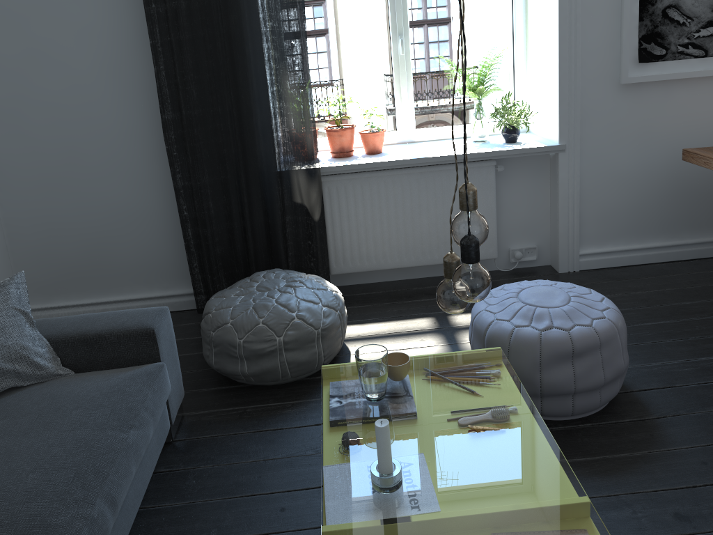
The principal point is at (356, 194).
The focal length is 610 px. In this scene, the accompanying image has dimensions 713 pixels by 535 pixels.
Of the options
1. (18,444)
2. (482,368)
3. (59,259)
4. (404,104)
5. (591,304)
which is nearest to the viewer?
(18,444)

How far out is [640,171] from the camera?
3516mm

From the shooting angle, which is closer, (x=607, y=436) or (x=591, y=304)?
(x=607, y=436)

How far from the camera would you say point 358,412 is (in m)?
11.0

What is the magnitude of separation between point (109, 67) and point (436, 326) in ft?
7.10

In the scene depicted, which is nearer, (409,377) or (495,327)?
(495,327)

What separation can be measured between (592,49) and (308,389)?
7.59ft

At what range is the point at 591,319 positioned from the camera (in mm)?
2275

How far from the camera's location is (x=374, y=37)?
3.73m

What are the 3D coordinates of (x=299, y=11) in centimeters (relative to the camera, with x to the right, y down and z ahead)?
(-29, -91, 305)

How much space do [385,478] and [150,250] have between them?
2.42 m

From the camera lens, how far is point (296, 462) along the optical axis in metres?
2.17

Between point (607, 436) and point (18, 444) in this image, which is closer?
point (18, 444)

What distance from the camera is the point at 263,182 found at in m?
3.27

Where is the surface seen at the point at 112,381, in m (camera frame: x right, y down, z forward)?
(-0.83, 0.63, 2.07)

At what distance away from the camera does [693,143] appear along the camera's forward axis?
349 cm

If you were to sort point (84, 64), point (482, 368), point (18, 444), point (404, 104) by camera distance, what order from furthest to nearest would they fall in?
point (482, 368) → point (404, 104) → point (84, 64) → point (18, 444)

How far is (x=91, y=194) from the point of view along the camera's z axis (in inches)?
133

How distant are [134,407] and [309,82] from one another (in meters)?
1.83

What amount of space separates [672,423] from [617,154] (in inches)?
66.3

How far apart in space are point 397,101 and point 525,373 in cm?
205

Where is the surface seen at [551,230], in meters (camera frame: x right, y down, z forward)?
(1.17, 0.22, 3.68)

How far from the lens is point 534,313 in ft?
7.64
